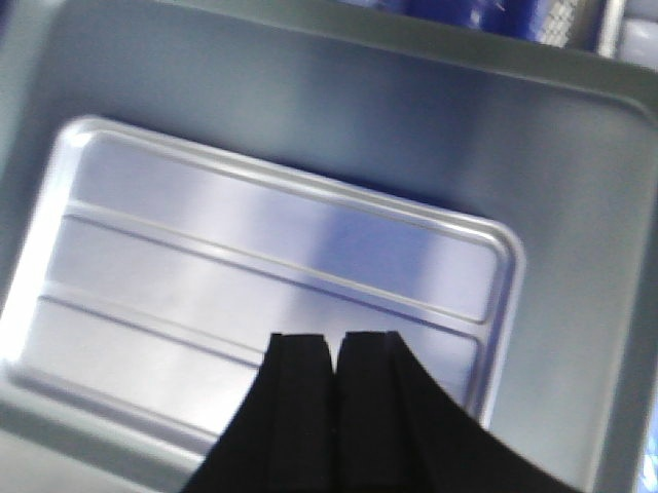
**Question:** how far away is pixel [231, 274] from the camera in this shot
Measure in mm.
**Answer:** 253 mm.

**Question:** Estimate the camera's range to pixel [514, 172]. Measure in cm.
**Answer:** 24.3 cm.

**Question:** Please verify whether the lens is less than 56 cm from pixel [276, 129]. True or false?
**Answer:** True.

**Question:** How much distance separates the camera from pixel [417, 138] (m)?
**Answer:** 0.250 m.

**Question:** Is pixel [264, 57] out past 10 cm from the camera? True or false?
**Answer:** True.

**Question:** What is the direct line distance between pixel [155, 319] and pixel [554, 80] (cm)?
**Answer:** 22.5 cm.

